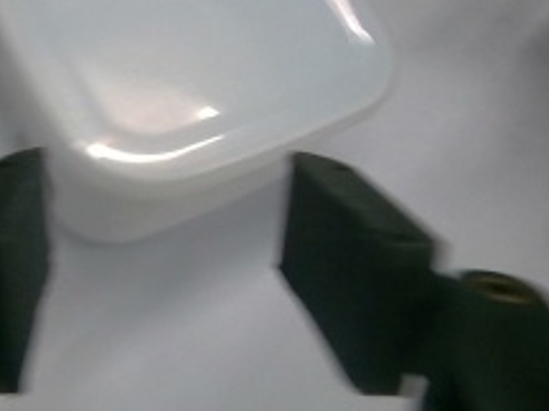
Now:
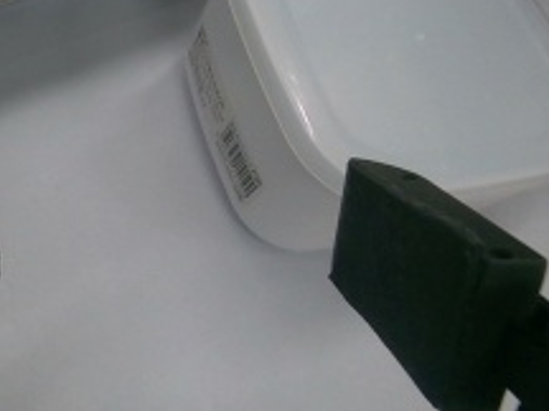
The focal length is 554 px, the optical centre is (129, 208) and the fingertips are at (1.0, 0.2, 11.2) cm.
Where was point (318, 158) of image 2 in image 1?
[98, 168]
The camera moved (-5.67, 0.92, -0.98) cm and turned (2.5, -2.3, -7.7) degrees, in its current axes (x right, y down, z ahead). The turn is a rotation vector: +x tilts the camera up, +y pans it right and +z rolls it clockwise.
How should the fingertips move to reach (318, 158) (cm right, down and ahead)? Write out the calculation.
Match in image 1: (98, 168)
Lens distortion: small
Corrected for the turn = (98, 168) rotated by (-2.5, 2.3, 7.7) degrees = (124, 190)
Disparity in x = 124 - 318 = -194 px
Pixels from centre = 124 - 129 = -5 px
Depth = (focal length · move right - pixels from centre · move ahead) / disparity = (554 · (-5.67) - (-5) · (-0.98)) / (-194) = (-3141.18 - 4.9) / (-194) = -3146.08 / (-194) = 16.2 cm
Right of the camera = (x - centre x) · depth / focal length = (318 - 129) · 16.2 / 554 = 5.5 cm
Down from the camera = (y - centre y) · depth / focal length = (158 - 208) · 16.2 / 554 = -1.5 cm
Offset = (right, down, depth) - fingertips = (5.5, -1.5, 16.2) - (1.0, 0.2, 11.2) = (4.5, -1.7, 5.0) cm
Is that point where the fingertips would close? no
